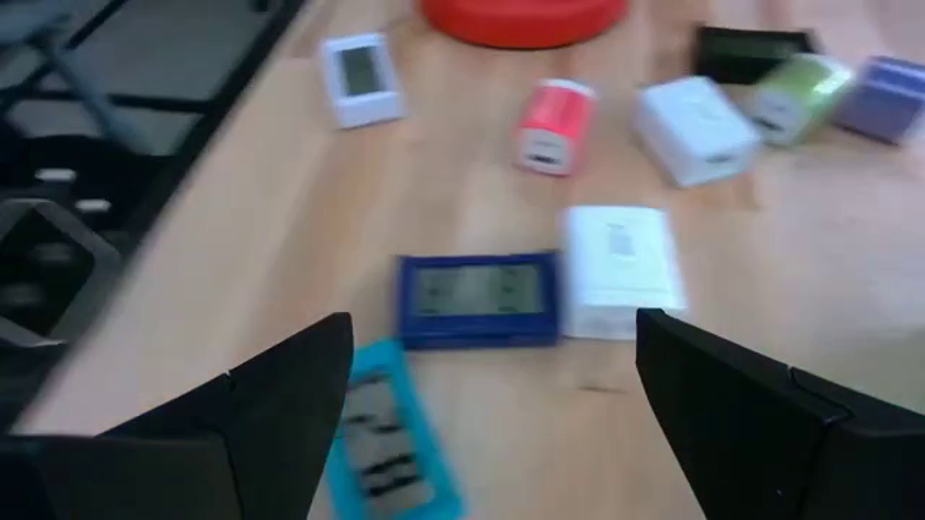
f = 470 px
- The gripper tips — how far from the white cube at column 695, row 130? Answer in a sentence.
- The distance separating the white cube at column 695, row 130 from the fingertips is 15.5 centimetres.
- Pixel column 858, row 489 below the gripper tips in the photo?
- Yes.
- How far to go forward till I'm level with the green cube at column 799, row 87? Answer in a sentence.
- In the gripper's forward direction, the gap from the tips to the green cube at column 799, row 87 measures 13.3 centimetres.
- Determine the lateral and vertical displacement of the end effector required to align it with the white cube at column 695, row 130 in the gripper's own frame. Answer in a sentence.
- Aligning the claw with the white cube at column 695, row 130 in the gripper's frame takes 9.4 centimetres to the right and 3.4 centimetres up.
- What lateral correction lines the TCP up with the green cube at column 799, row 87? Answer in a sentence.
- In the left-right direction, the green cube at column 799, row 87 is displaced from the claw by 14.6 centimetres to the right.
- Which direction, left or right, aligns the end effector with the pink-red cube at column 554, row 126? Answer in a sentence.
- Relative to the end effector, the pink-red cube at column 554, row 126 falls on the right.
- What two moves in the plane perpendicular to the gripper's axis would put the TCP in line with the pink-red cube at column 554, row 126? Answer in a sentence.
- To line the gripper up with the pink-red cube at column 554, row 126 in its own frame, it should move 3.0 centimetres to the right and 3.6 centimetres up.
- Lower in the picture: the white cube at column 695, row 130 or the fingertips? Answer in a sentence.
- In the picture, the fingertips appear lower than the white cube at column 695, row 130.
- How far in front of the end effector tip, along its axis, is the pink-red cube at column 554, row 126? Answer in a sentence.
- The approach-axis offset between the TCP and the pink-red cube at column 554, row 126 is 11.8 centimetres.
